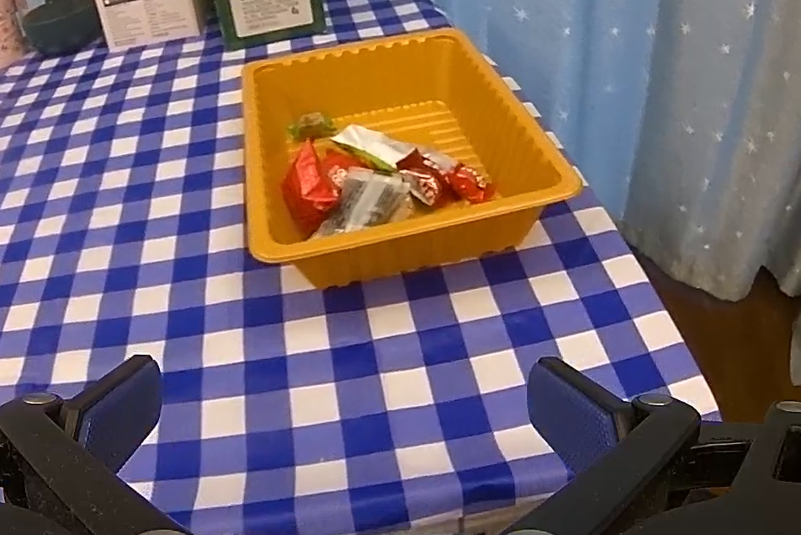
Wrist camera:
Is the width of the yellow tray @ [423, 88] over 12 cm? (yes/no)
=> yes
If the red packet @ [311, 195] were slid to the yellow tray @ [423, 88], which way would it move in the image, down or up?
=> up
